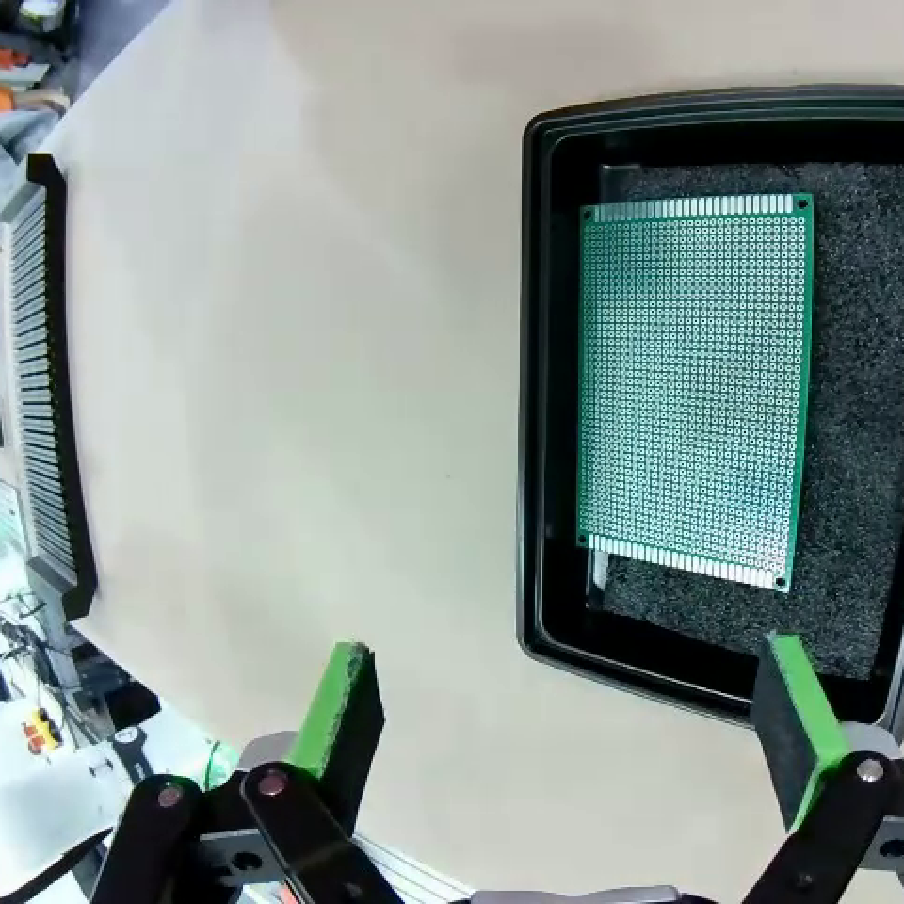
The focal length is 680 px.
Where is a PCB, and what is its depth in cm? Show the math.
Location: (695, 385)
Edges: (692, 572), (697, 199)
Size in the image = sqrt((697 - 692)**2 + (572 - 199)**2) = 373 px
Actual size ~ 12.1 cm
Distance = focal length * actual size / size in the image = 680 * 12.1 / 373 = 22.1 cm
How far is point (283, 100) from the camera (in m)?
0.307
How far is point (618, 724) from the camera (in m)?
0.259
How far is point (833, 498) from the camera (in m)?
0.190
